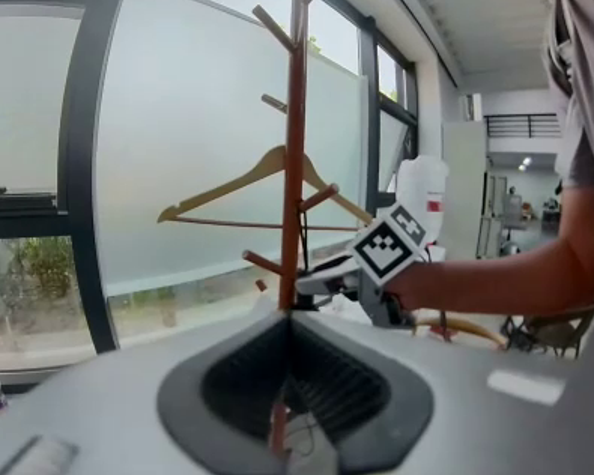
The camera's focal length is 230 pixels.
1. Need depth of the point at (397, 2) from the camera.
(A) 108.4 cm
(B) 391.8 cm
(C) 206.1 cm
(A)
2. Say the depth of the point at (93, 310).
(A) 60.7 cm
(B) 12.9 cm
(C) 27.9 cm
(A)
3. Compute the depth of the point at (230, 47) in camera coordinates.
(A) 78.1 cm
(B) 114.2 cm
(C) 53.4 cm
(A)
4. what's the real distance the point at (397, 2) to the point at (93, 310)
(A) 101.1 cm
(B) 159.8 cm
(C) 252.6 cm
(C)
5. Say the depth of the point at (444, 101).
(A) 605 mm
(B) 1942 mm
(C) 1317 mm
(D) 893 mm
(B)
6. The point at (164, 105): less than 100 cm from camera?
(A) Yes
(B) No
(A)
